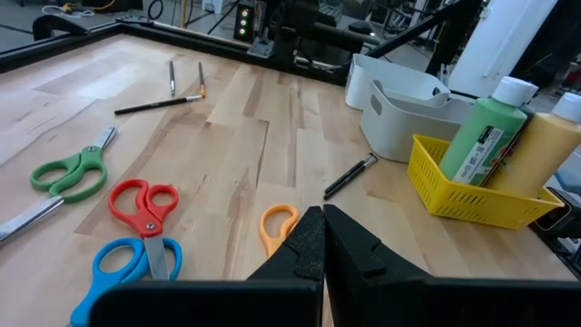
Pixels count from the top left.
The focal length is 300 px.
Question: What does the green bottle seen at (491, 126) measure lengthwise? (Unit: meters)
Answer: About 0.117 meters, I think.

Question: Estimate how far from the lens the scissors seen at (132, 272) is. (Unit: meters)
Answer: The camera is 0.200 meters from the scissors seen at (132, 272).

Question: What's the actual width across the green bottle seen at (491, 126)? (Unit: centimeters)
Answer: Approximately 4.8 centimeters.

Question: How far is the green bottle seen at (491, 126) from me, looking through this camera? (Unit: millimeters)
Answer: Depth: 291 millimeters.

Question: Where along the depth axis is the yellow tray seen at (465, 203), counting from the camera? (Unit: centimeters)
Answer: It's 33.1 centimeters away.

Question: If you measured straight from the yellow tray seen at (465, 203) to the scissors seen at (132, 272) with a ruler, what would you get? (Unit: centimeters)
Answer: approx 33.4 centimeters

